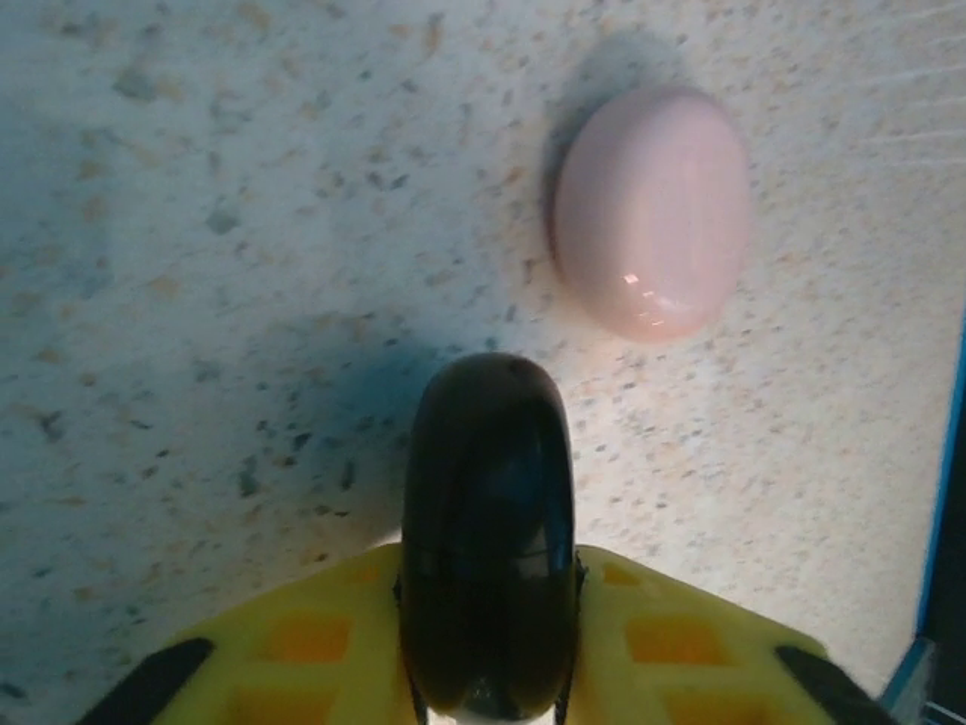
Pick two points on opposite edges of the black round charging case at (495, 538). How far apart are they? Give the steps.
Real size ≈ 2.0 cm
Edges: (402, 538), (572, 538)
Size in the image = 572 - 402 = 170 px
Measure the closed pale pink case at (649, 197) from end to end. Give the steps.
Real size ≈ 4.6 cm
Edges: (649, 88), (649, 342)
Size in the image = 342 - 88 = 254 px
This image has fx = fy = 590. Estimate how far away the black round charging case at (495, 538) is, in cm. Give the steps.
Distance = focal length × real size / size in the image = 590 × 2.0 / 170 = 6.9 cm
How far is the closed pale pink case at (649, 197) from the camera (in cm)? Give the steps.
Distance = focal length × real size / size in the image = 590 × 4.6 / 254 = 10.7 cm
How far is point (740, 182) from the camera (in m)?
0.116
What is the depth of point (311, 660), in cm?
7.0
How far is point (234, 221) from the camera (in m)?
0.077
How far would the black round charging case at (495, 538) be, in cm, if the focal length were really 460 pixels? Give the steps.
Distance = focal length × real size / size in the image = 460 × 2.0 / 170 = 5.4 cm
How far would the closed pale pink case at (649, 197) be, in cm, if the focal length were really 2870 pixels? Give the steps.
Distance = focal length × real size / size in the image = 2870 × 4.6 / 254 = 52.0 cm
